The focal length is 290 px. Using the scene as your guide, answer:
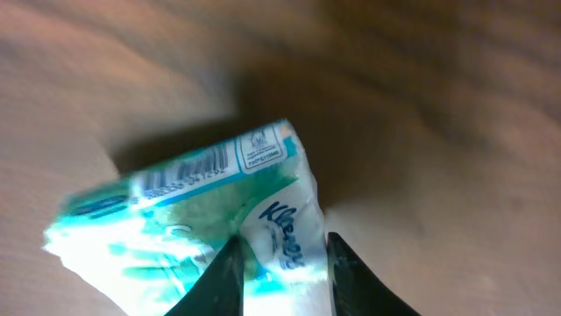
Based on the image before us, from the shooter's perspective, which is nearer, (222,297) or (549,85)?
(222,297)

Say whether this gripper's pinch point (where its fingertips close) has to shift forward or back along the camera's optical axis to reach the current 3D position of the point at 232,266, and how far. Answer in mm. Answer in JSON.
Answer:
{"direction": "back", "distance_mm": 21}

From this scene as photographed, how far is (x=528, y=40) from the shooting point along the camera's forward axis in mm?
97

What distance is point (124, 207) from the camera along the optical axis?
0.275ft

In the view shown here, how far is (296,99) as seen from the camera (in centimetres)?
10.3

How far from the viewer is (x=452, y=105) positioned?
10.2cm

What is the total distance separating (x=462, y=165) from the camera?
0.351 ft

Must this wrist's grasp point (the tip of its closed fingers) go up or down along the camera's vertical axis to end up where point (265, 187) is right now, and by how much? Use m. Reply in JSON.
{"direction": "up", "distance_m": 0.026}

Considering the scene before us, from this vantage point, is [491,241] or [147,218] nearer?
[147,218]

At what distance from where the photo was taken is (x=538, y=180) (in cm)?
10.8

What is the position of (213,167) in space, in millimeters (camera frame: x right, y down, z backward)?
(-19, 3, -84)

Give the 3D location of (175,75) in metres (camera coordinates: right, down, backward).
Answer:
(-0.036, -0.029, -0.101)

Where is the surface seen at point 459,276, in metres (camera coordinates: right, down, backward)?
(0.076, 0.050, -0.118)

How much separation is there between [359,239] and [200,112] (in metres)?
0.079

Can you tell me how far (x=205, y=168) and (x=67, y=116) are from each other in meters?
0.064

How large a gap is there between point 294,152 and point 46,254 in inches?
4.59

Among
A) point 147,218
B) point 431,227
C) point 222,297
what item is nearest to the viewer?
point 222,297

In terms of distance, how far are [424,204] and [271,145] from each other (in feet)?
0.227

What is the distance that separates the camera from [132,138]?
0.349 ft

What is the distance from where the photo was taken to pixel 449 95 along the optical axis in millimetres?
102

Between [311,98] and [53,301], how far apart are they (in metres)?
0.140

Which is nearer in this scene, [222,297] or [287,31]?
[222,297]

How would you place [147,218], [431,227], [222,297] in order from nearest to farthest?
[222,297] < [147,218] < [431,227]

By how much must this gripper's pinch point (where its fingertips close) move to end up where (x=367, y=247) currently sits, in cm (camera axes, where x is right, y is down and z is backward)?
(3.7, 0.2, -2.0)

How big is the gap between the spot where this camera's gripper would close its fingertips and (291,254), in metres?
0.008

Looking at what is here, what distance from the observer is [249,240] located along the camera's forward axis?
0.283 ft
